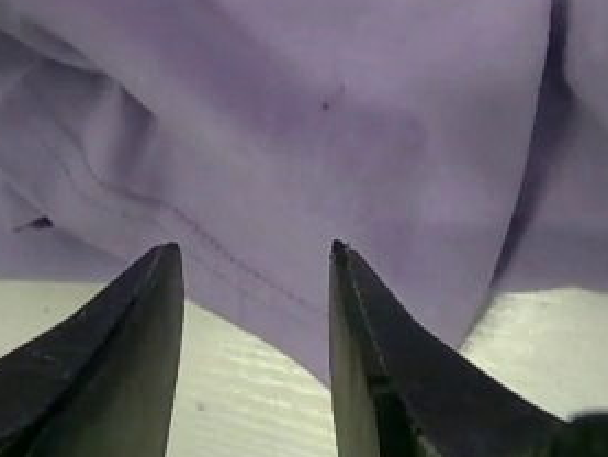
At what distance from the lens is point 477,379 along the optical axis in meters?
0.091

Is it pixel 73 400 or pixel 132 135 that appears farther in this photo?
pixel 132 135

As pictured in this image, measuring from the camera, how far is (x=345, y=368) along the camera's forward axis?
0.406 feet

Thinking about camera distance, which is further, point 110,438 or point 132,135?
point 132,135

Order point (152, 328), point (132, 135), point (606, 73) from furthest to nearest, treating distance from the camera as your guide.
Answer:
point (132, 135) → point (606, 73) → point (152, 328)

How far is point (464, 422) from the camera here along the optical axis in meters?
0.078

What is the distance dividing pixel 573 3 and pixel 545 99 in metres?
0.027

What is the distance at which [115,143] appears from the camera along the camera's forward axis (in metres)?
0.210

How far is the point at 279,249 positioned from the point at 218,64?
47mm

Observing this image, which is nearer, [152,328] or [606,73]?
[152,328]

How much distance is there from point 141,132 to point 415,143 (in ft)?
0.226

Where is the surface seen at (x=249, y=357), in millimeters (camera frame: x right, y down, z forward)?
(-15, 35, 238)

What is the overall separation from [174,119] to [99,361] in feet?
0.365

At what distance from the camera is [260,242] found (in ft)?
0.701

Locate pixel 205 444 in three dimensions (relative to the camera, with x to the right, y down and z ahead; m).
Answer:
(-0.029, 0.062, 0.254)

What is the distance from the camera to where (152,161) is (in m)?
0.215

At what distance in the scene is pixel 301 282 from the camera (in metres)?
0.212

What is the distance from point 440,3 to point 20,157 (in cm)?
11.4

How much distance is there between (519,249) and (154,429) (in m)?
0.096

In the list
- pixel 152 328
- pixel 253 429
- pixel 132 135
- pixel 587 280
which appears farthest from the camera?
pixel 253 429

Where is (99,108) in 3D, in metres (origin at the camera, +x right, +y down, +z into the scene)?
(-0.050, -0.030, 0.210)

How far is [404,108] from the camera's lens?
0.187 meters

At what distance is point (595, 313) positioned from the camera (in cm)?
19.0
